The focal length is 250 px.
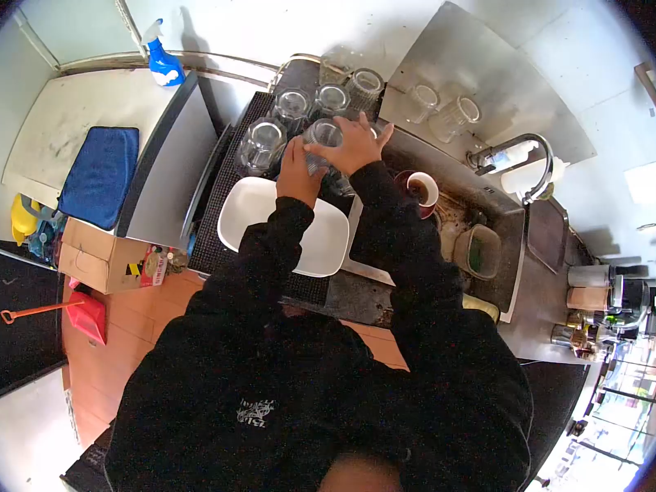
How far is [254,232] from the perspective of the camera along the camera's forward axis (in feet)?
1.262

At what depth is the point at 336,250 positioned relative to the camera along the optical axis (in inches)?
19.04

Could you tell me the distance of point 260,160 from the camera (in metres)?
0.415

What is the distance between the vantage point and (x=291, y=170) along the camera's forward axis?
0.394 meters

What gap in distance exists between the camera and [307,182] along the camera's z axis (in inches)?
15.79

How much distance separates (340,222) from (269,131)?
0.721 ft

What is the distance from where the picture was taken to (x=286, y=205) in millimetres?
398

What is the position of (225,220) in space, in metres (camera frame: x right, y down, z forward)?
(-0.177, -0.046, 0.413)

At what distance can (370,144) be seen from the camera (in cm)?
36.6

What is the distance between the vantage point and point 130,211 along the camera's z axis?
49.6 centimetres

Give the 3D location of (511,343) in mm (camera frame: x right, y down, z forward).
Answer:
(584, 297, 592)

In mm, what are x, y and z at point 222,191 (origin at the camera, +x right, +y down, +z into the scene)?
(-209, -110, 463)

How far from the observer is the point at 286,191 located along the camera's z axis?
1.317 ft
